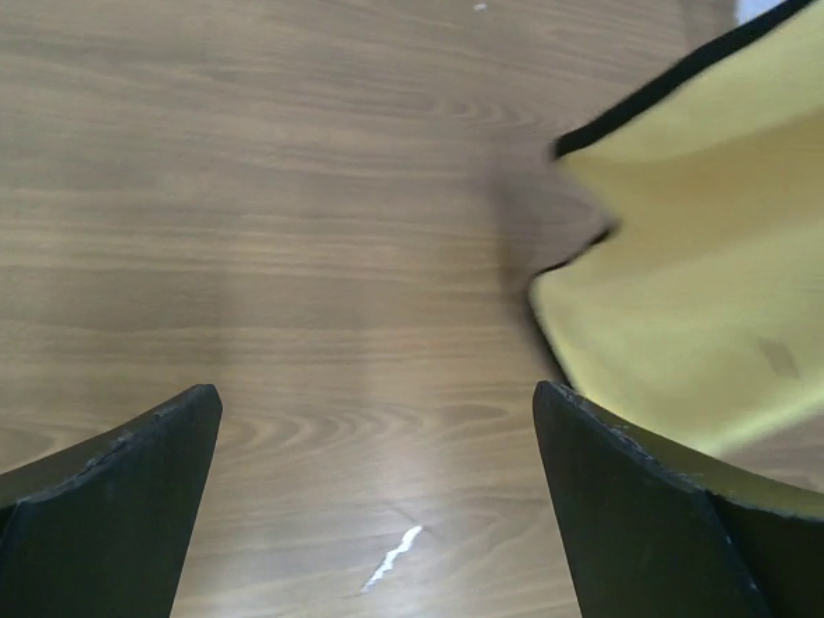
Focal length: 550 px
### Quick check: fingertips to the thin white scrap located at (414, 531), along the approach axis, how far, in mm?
Close to 26 millimetres.

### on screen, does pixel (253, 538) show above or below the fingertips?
Pixel (253, 538) appears below the fingertips in the camera image.

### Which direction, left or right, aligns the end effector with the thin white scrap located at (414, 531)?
It's right for the thin white scrap located at (414, 531).

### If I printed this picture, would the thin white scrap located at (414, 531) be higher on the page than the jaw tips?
No.

